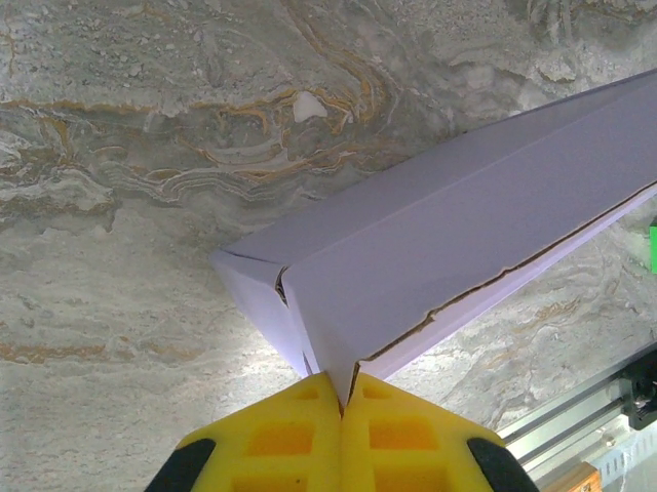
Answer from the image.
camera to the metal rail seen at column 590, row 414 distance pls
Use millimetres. approximately 388mm
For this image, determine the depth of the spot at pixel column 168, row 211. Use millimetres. approximately 228mm
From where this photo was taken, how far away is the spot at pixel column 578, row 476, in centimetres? approximately 37.6cm
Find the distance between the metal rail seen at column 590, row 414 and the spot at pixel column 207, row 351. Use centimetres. approximately 37.0cm
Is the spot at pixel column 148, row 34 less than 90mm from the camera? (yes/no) no
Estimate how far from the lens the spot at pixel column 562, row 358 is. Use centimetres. approximately 36.1cm
